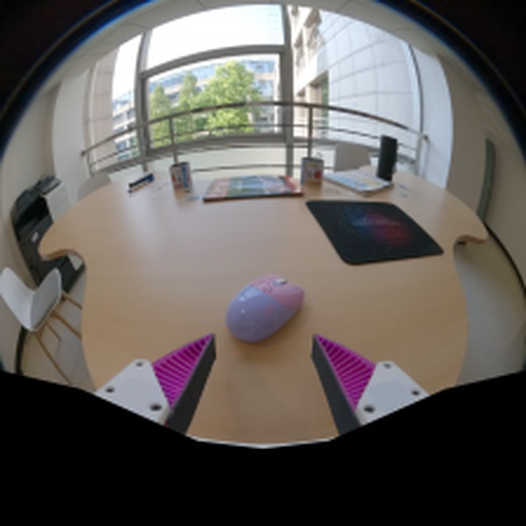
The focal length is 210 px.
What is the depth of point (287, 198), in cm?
51.9
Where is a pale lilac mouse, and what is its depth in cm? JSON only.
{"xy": [266, 304], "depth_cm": 21.2}
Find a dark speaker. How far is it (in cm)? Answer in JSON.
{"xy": [388, 144], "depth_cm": 63.3}
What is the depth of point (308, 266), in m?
0.310
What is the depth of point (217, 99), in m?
1.425
